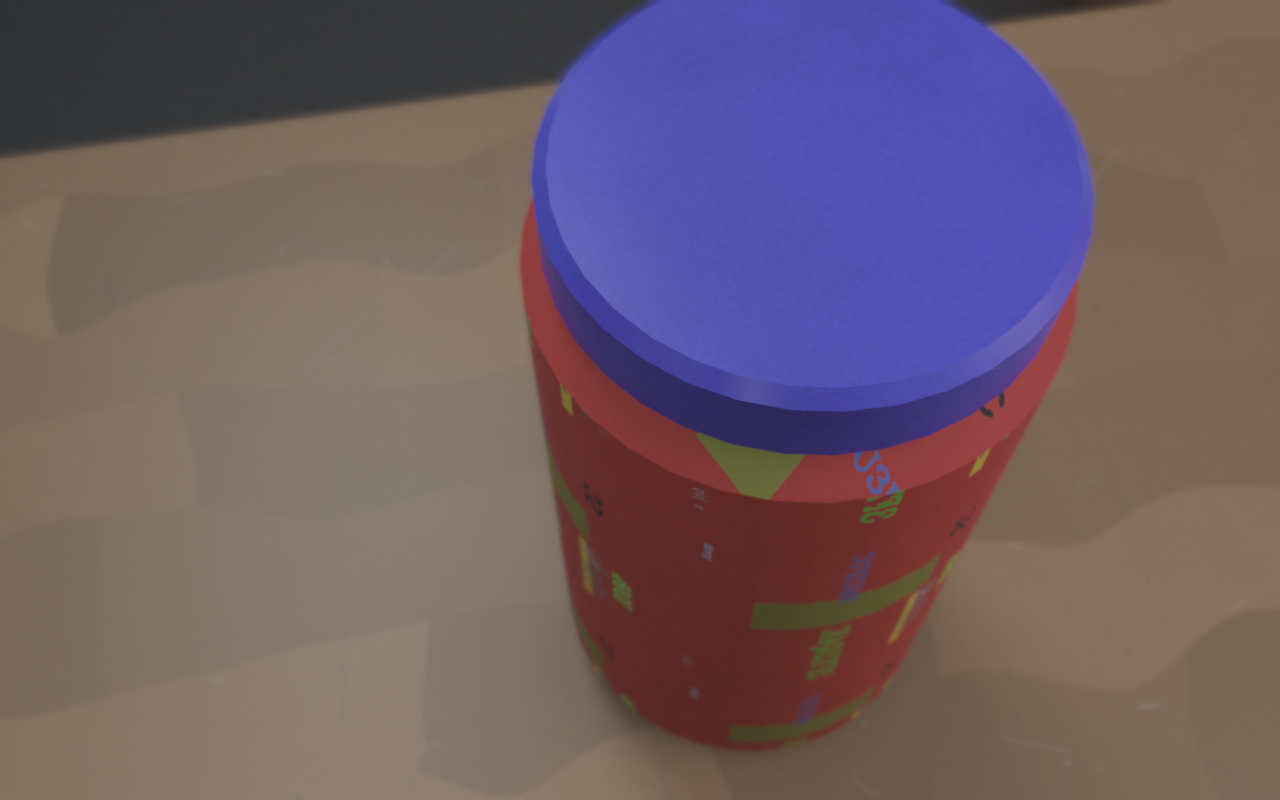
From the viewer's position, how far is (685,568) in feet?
0.622

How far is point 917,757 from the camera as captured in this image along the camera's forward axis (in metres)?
0.273

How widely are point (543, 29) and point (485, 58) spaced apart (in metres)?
0.085

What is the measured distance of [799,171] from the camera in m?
0.163

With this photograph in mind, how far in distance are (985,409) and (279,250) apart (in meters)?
0.227

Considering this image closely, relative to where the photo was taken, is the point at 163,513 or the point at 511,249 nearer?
the point at 163,513

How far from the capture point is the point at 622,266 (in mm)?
156

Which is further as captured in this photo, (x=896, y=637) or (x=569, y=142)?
(x=896, y=637)

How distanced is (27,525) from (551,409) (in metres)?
0.176

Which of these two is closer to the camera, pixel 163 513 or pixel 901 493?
pixel 901 493

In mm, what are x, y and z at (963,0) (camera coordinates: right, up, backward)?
(410, 507, -1637)

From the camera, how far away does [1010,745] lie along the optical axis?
27.4 cm

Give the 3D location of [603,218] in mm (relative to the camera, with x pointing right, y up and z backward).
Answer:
(-5, 22, -159)

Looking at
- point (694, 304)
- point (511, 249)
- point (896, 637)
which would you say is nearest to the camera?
point (694, 304)

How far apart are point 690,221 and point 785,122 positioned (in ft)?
0.066

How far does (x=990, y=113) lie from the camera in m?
0.167

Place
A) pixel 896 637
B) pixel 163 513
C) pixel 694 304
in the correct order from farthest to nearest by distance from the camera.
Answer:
pixel 163 513
pixel 896 637
pixel 694 304

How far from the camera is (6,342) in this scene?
0.326 m

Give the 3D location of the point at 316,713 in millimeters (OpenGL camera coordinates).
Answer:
(-70, -68, -278)

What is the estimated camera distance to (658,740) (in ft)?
0.902

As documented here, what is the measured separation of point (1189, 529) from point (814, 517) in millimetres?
169

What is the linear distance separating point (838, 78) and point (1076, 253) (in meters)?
0.039

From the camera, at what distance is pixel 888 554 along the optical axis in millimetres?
183
